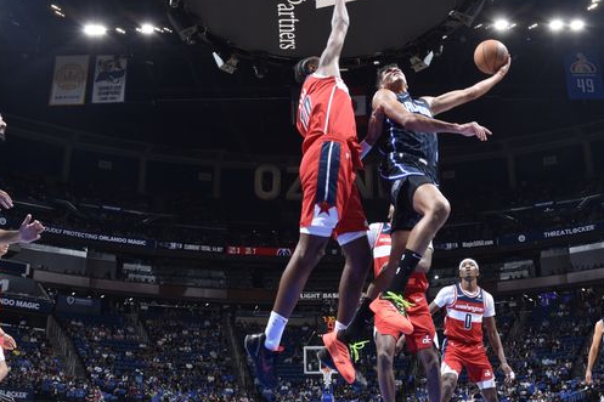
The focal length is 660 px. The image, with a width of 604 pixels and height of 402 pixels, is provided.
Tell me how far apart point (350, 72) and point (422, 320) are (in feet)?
44.1

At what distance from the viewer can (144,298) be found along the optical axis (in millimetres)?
35027

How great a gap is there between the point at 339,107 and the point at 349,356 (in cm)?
174

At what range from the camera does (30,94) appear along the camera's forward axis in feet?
99.7

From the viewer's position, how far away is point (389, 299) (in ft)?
22.7

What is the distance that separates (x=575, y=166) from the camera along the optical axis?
35813mm

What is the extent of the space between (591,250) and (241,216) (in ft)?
62.7

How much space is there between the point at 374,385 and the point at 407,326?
22.4m

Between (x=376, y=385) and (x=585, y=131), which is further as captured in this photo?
(x=585, y=131)

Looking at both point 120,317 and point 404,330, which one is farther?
point 120,317

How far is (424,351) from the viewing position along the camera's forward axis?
6.98 m

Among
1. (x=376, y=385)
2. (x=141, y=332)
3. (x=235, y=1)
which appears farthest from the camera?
(x=141, y=332)

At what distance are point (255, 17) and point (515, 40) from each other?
1285cm

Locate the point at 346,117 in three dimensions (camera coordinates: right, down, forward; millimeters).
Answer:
(303, -565, 4422)

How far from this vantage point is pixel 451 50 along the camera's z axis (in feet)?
79.6

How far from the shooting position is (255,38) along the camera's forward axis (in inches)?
537

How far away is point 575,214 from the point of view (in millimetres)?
33883

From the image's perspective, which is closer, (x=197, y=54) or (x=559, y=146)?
(x=197, y=54)

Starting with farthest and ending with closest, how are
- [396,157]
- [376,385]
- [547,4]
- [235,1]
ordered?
[376,385] → [547,4] → [235,1] → [396,157]

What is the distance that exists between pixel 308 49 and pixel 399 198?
9.40 meters

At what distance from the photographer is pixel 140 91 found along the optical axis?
27.8m

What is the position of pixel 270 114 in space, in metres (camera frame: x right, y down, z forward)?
(-1.51, -4.16, 31.71)

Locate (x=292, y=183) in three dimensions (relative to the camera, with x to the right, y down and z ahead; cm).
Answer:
(-53, -97, 3720)
